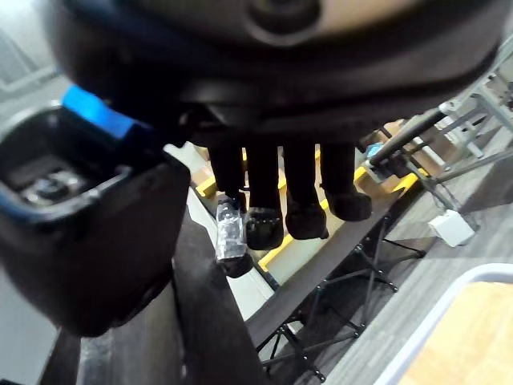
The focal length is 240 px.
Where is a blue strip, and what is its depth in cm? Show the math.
Position in the image: (88, 106)
Edge pixels: (66, 93), (127, 130)
Apparent size = sqrt((127 - 66)^2 + (130 - 93)^2) = 71 px
Physical size ≈ 1.6 cm
Distance = focal length * physical size / apparent size = 240 * 1.6 / 71 = 5.4 cm
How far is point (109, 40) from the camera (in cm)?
4.3
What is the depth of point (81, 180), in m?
0.048
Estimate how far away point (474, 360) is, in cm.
24.3
